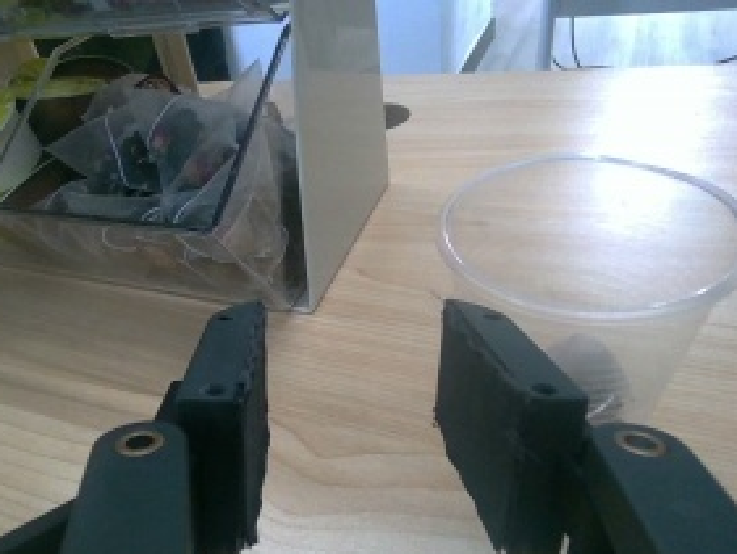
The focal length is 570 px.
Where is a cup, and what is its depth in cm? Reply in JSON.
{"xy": [599, 242], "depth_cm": 17.2}
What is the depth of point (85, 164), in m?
0.28
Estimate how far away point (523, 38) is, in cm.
218.6
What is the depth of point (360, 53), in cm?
28.1
